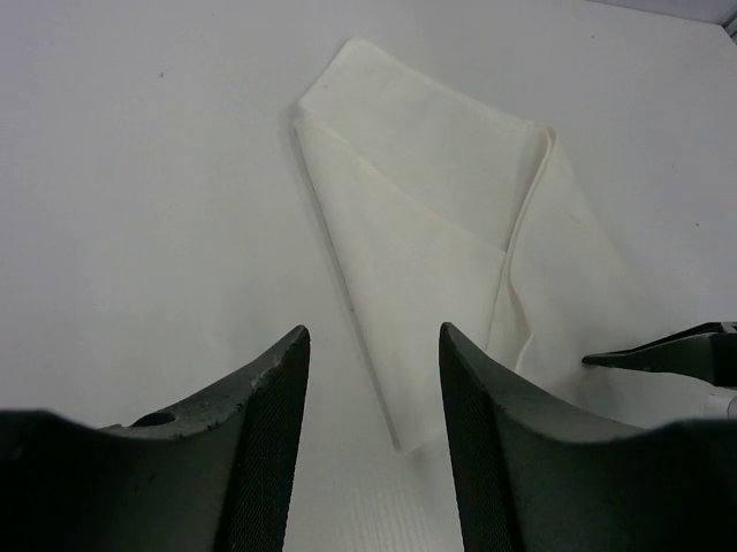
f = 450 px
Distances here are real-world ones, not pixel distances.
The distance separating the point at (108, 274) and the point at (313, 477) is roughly 160 millimeters.
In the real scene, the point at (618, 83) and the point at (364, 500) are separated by 515 millimeters, point to point.
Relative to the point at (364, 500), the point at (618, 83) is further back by 267 millimeters.
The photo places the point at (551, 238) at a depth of 361 millimeters.
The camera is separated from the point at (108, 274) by 252 millimeters.
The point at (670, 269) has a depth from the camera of 388 millimeters.
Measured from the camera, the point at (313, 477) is 235 millimeters away.
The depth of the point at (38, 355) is 225 millimeters.
